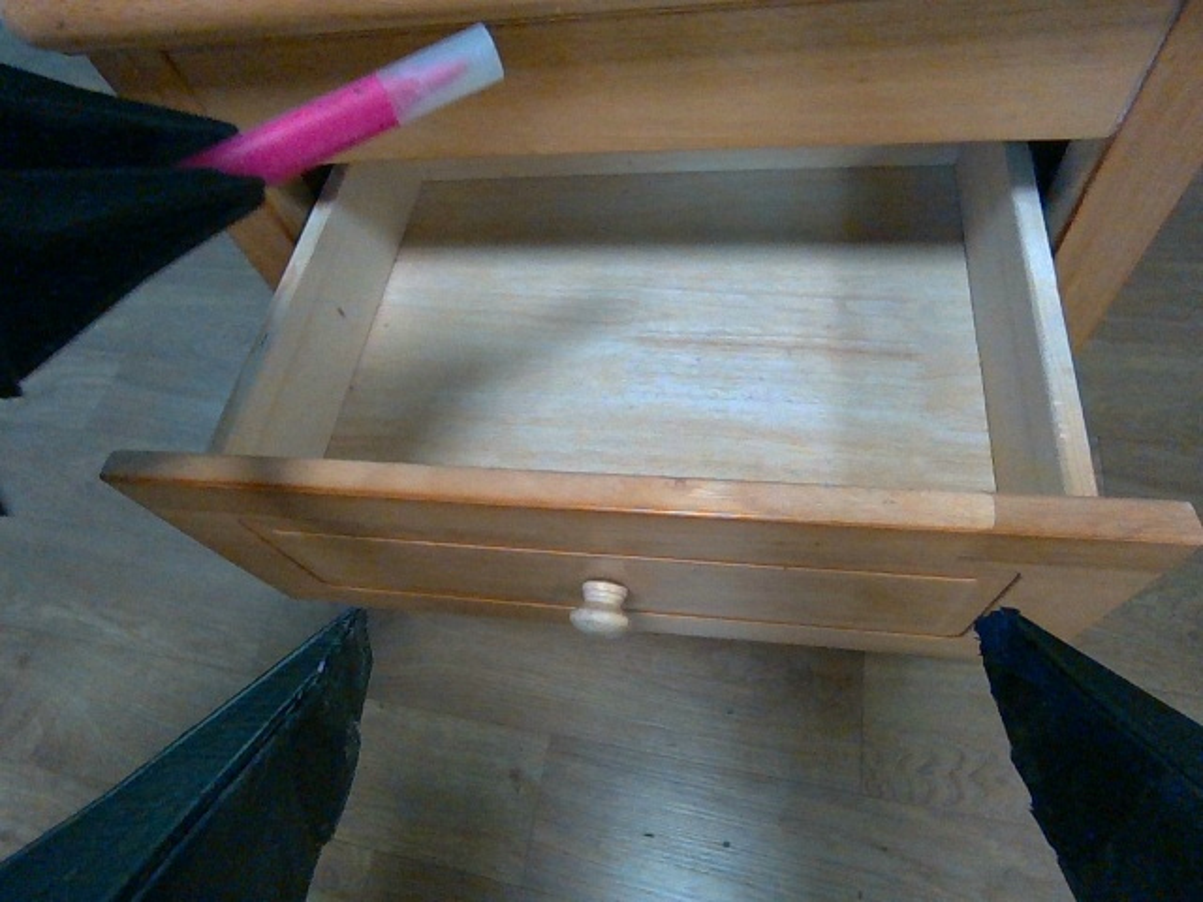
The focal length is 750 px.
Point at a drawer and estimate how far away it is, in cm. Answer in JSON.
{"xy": [638, 504], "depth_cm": 23.8}
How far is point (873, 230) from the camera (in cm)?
41.4
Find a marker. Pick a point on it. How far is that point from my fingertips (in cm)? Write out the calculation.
Where the fingertips would meet: pixel (661, 628), depth ≈ 10.0 cm
Marker: pixel (358, 113), depth ≈ 19.9 cm
Ahead = object depth − fingertip depth = 19.9 − 10.0 = 9.9 cm
Right of the fingertips ≈ -7.3 cm
Down from the fingertips ≈ -11.5 cm
Total distance = √(ahead² + right² + down²) = √(9.9² + (-7.3)² + (-11.5)²) = 16.8 cm
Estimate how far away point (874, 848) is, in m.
0.530
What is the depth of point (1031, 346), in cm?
29.9
